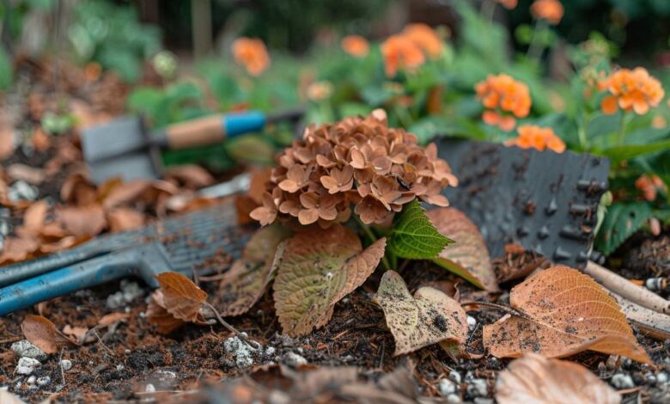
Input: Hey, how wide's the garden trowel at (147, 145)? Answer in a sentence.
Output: The true width of the garden trowel at (147, 145) is 7.3 centimeters.
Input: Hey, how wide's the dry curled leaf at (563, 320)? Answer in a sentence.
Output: The true width of the dry curled leaf at (563, 320) is 6.6 centimeters.
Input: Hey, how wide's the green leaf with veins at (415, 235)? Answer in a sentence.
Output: The true width of the green leaf with veins at (415, 235) is 4.3 centimeters.
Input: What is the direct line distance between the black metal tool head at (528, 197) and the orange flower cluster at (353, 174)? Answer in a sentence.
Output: As the crow flies, the black metal tool head at (528, 197) to the orange flower cluster at (353, 174) is 18.3 centimeters.
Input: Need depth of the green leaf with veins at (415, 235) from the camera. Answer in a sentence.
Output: In this image, the depth of the green leaf with veins at (415, 235) is roughly 75.7 centimeters.
